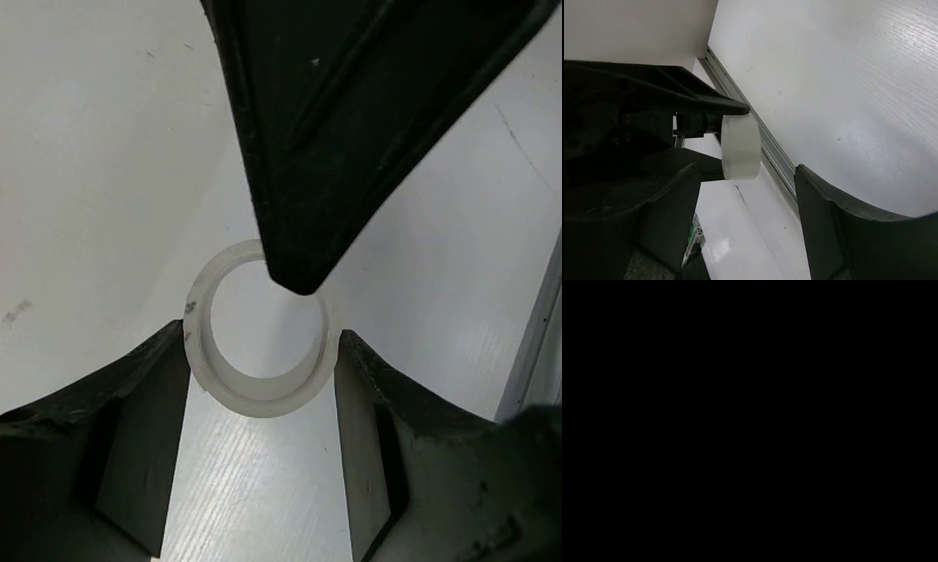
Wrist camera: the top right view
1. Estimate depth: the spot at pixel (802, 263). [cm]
43.5 cm
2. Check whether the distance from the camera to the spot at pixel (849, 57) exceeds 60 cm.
no
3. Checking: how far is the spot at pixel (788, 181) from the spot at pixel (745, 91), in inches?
9.8 in
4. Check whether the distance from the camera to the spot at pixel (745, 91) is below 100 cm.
yes
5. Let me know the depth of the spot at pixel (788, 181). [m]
0.461 m
